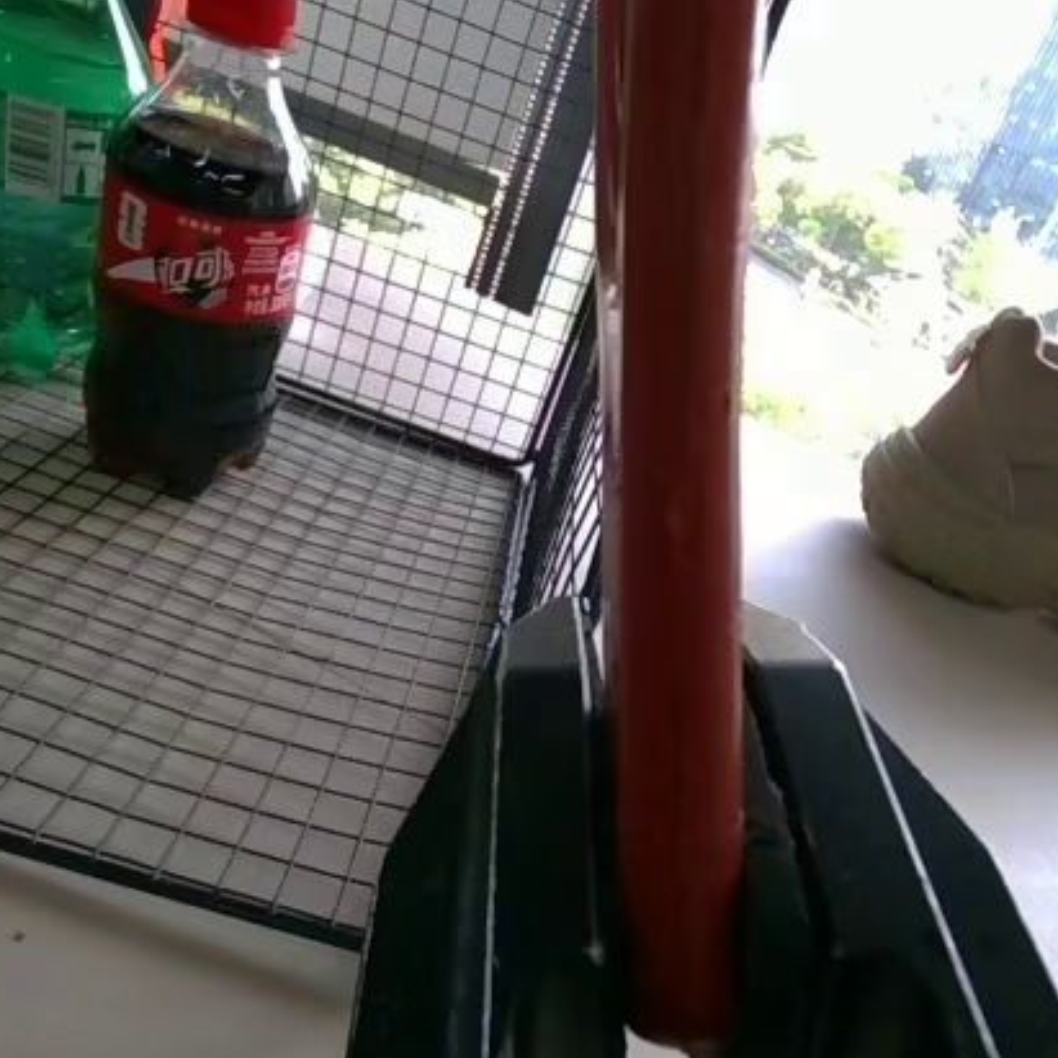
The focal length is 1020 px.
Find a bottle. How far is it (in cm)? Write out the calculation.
Pixel: (212, 194)
Endpoints: (101, 219), (306, 241)
Span in the image = sqrt((306 - 101)^2 + (241 - 219)^2) = 206 px
Physical span: about 5.3 cm
Distance from the camera = focal length * physical span / span in the image = 1020 * 5.3 / 206 = 26.2 cm
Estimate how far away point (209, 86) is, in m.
0.261
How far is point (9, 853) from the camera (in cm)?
19.0
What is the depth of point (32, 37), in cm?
28.5
